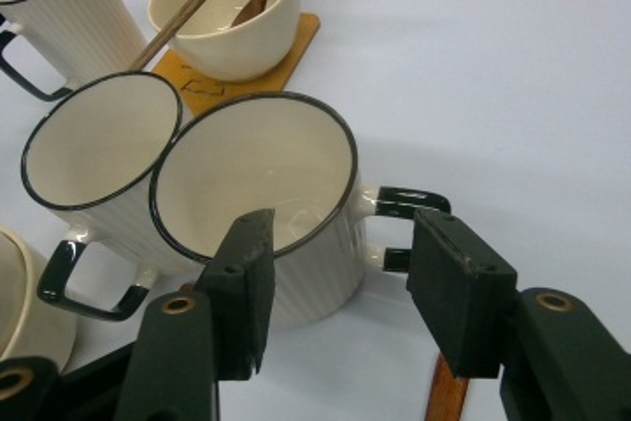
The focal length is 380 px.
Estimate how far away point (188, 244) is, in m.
0.165
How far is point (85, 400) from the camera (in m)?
0.063
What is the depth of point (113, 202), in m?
0.169
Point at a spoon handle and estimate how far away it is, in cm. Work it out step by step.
Position in the image: (446, 392)
Opposite edges: (432, 388), (464, 395)
Size in pixels = √((464 − 432)² + (395 − 388)²) = 33 px
True size ≈ 1.5 cm
Distance = focal length × true size ÷ size in pixels = 380 × 1.5 ÷ 33 = 17.3 cm
